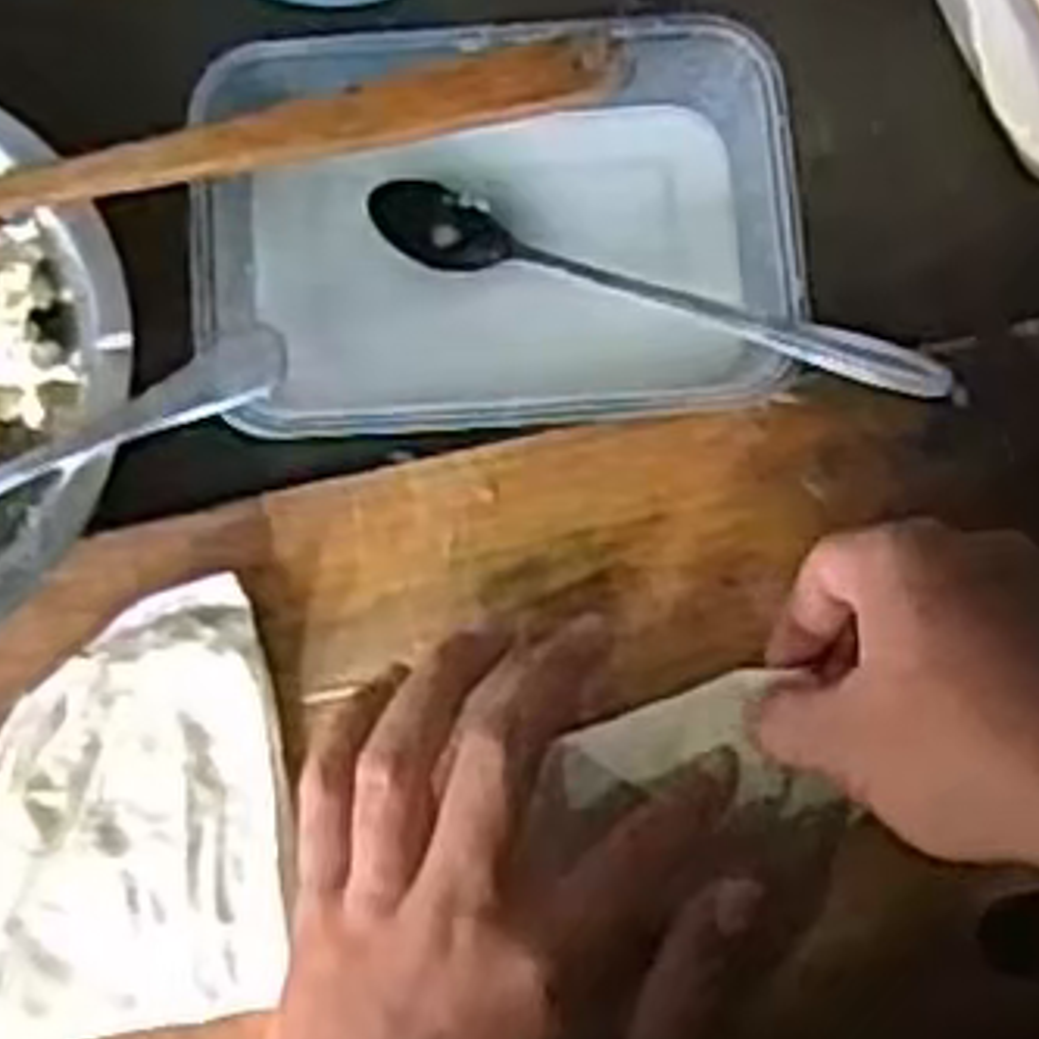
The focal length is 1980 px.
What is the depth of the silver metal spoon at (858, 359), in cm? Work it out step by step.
Opposite edges: (365, 203), (948, 404)
Physical span across the view ≈ 17.8 cm
Apparent span = sqrt((948 - 365)^2 + (404 - 203)^2) = 617 px
Distance from the camera = focal length * physical span / apparent span = 1980 * 17.8 / 617 = 57.1 cm
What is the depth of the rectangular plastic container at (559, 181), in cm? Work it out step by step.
Opposite edges: (188, 245), (801, 209)
Physical span across the view ≈ 17.9 cm
Apparent span = sqrt((801 - 188)^2 + (245 - 209)^2) = 614 px
Distance from the camera = focal length * physical span / apparent span = 1980 * 17.9 / 614 = 57.7 cm
